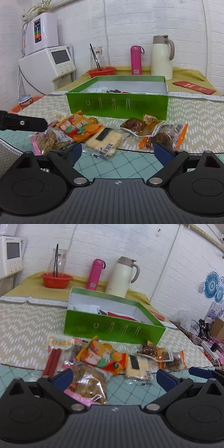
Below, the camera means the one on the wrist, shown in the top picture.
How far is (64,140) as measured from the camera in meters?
0.244

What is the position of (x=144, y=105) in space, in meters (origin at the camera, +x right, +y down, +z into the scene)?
(0.075, -0.014, 0.291)

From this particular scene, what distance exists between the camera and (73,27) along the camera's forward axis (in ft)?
2.609

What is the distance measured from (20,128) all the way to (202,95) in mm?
551

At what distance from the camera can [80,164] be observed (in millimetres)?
208

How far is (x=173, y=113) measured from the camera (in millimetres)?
323

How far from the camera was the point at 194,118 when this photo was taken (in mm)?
286

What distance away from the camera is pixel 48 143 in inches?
8.65

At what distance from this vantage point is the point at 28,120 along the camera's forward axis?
139mm

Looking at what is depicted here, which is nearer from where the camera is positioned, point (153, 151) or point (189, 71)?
point (153, 151)

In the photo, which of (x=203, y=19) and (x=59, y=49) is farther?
(x=59, y=49)

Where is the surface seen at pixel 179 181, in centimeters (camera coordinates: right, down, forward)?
(3.3, 3.4, 5.0)

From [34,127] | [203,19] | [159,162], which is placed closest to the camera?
[34,127]

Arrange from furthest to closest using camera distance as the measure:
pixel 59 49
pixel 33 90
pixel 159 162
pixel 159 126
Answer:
pixel 33 90
pixel 59 49
pixel 159 126
pixel 159 162

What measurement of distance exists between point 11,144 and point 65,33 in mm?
914

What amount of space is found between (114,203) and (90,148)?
0.206m

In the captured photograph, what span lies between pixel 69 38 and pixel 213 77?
1084mm

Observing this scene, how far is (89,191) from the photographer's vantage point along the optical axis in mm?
49

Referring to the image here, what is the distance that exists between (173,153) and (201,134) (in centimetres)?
20.0

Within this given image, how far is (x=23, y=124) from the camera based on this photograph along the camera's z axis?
0.132 metres

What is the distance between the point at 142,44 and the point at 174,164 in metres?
0.812

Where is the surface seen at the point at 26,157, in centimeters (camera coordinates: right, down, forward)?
(-6.0, 3.2, 7.1)

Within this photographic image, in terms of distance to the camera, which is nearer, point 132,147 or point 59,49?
point 132,147
